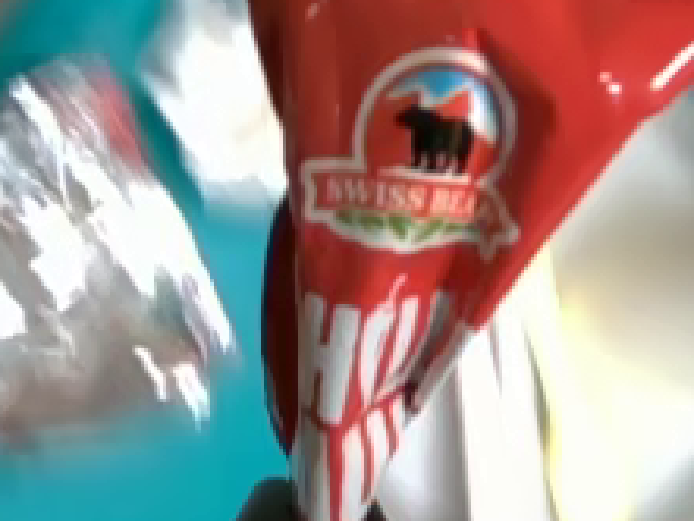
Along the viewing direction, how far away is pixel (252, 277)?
Close to 12.3 inches.
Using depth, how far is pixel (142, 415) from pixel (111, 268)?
The distance is about 1.8 inches.
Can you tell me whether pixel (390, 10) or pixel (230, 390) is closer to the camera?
That's pixel (390, 10).
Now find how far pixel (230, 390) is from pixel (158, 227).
Around 2.2 inches, point to point.
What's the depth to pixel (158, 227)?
11.6 inches from the camera.
